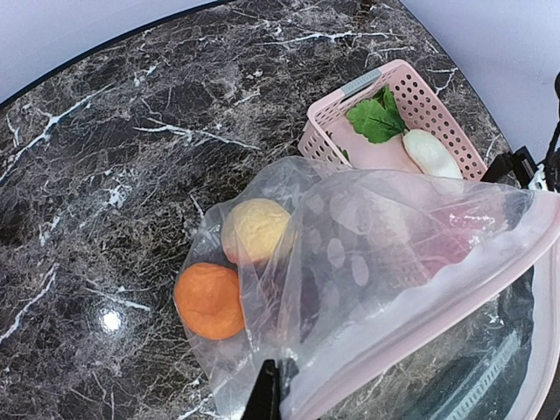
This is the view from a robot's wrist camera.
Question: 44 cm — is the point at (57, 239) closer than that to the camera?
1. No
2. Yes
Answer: 2. Yes

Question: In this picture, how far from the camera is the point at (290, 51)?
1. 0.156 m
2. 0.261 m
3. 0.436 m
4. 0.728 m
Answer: 3. 0.436 m

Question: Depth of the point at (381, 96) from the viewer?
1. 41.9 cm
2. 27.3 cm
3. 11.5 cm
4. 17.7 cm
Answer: 1. 41.9 cm

